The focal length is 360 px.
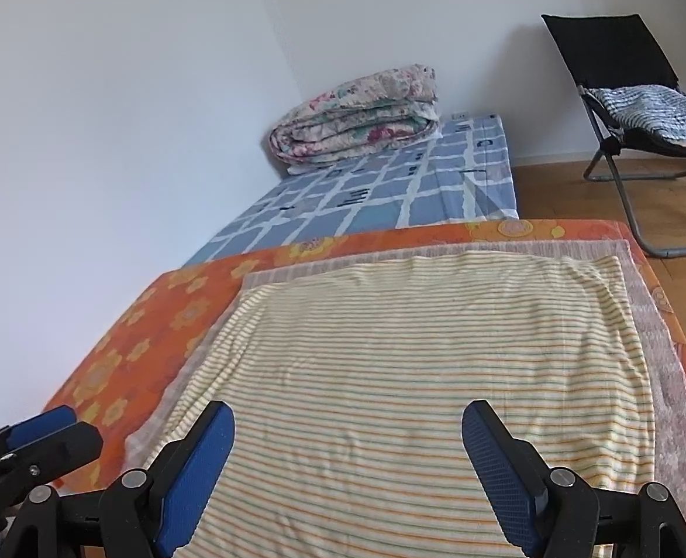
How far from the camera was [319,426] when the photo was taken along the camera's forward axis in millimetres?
340

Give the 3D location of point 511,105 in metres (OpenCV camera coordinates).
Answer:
(0.805, -0.859, 1.467)

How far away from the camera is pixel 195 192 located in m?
1.181

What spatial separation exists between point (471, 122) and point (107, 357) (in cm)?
160.7

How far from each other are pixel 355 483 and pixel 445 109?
1.757m

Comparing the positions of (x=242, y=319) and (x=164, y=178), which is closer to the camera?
(x=242, y=319)

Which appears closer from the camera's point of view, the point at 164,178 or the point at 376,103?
the point at 164,178

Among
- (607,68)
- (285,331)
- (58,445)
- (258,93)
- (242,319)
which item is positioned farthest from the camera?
(258,93)

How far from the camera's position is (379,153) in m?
1.395

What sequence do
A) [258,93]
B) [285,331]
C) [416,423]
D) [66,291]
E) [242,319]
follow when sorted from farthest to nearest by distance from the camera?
[258,93], [66,291], [242,319], [285,331], [416,423]

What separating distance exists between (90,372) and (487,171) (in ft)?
3.579

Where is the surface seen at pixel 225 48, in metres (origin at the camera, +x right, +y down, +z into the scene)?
(-0.523, -1.042, 1.315)

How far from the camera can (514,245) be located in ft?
1.565

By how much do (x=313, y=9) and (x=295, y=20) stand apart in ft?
0.402

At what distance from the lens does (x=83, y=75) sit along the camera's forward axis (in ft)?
2.493

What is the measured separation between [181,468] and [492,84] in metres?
1.852

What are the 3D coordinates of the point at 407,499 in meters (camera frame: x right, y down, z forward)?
(0.052, 0.175, 0.247)

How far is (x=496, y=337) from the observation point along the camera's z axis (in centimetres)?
35.7

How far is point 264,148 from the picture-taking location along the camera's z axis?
1531mm

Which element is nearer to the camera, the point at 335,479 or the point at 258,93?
the point at 335,479

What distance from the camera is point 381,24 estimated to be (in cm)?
146.7

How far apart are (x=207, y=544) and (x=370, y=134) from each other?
1.427 metres

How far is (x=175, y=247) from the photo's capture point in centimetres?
109.4
